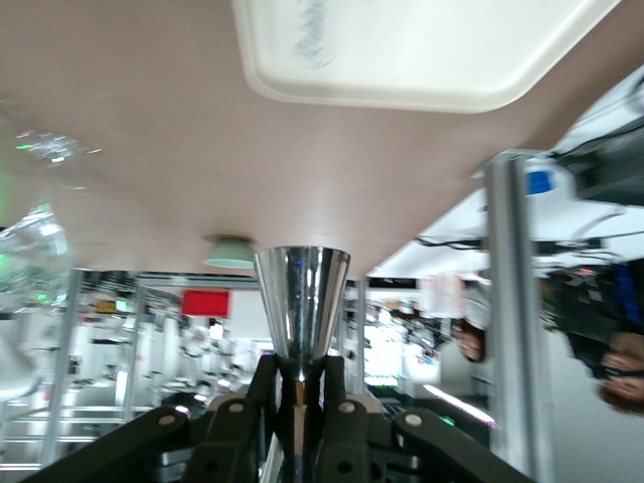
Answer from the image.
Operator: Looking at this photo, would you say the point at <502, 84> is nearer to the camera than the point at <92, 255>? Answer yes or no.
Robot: yes
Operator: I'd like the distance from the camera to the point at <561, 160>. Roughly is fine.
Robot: approx. 45 cm
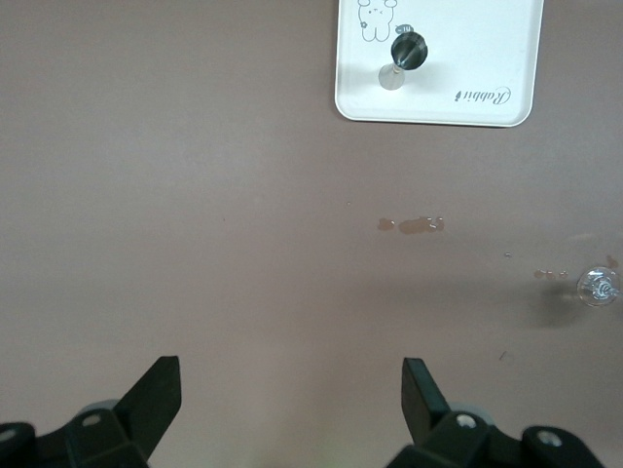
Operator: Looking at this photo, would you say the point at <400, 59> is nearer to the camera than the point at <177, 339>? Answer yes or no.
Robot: yes
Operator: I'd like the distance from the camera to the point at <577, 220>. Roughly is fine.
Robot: approx. 62 cm
